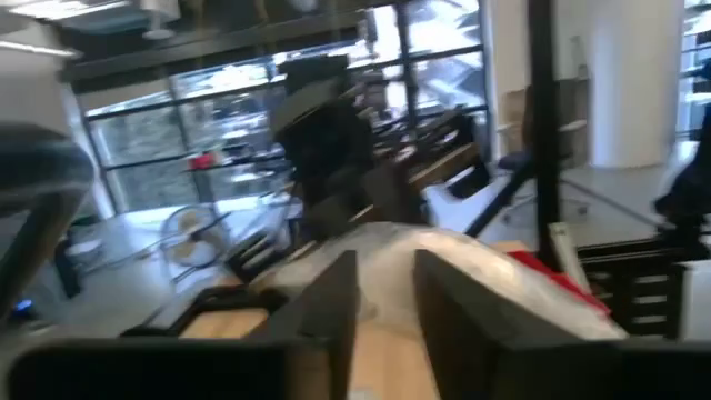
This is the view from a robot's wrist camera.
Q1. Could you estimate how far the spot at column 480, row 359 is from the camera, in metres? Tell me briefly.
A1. 0.06 metres.

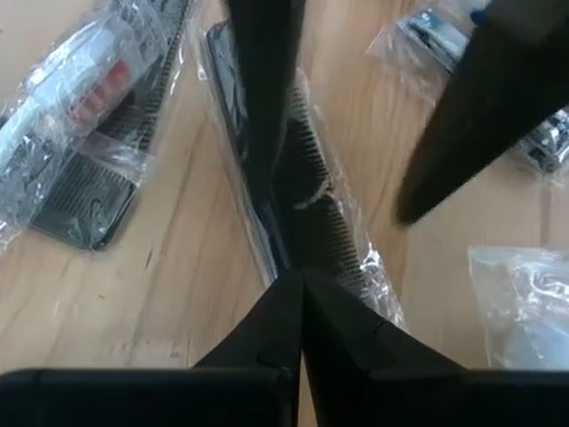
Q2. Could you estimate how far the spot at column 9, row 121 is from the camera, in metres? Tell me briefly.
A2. 0.12 metres.

